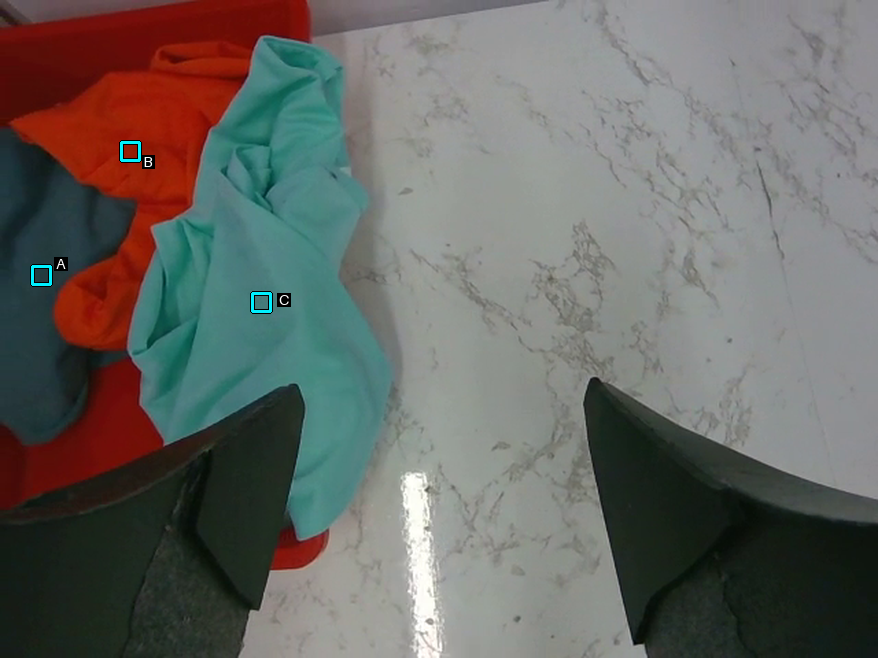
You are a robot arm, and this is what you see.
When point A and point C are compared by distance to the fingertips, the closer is point C.
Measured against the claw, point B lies left.
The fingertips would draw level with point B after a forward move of 0.31 m.
